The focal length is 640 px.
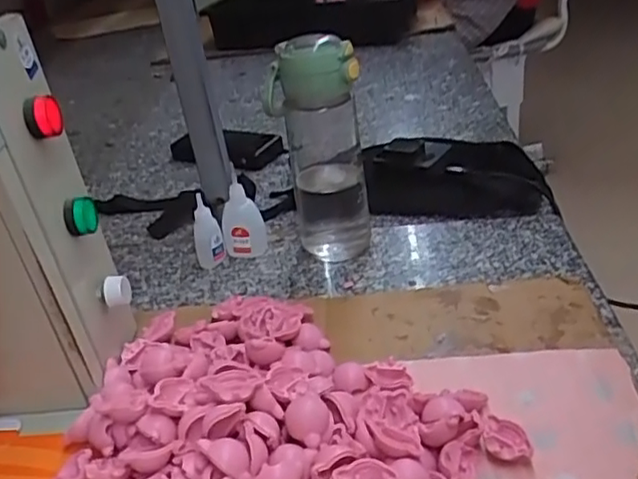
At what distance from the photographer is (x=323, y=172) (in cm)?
62.2

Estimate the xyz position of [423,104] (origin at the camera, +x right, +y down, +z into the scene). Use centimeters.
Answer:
(15.0, -19.5, 92.0)

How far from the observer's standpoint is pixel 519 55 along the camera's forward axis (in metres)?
1.646

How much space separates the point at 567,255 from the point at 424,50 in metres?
0.628

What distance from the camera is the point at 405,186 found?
2.327ft

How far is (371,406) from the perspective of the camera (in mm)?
425

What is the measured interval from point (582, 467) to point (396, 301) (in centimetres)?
21.0

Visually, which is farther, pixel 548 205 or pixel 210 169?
pixel 210 169

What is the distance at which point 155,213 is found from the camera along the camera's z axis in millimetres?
755

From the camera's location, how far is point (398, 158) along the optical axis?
0.725 meters

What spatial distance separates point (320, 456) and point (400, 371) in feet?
0.349

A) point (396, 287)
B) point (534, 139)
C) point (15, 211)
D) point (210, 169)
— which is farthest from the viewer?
point (534, 139)

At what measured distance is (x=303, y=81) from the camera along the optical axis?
529mm

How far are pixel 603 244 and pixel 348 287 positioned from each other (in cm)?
165.6

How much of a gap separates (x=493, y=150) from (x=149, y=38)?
600mm

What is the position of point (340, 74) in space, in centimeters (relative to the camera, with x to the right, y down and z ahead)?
(1.8, -13.7, 53.1)

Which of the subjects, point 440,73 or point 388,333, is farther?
point 440,73

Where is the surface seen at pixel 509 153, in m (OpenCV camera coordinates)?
(0.219, -0.099, 0.732)

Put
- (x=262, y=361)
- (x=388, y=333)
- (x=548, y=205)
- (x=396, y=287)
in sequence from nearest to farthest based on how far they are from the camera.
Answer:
(x=262, y=361) < (x=388, y=333) < (x=396, y=287) < (x=548, y=205)

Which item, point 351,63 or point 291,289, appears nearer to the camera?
point 351,63

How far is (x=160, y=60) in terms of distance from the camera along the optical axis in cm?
106.7

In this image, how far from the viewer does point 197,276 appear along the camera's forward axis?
0.642 m

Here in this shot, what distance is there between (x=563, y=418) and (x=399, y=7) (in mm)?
881
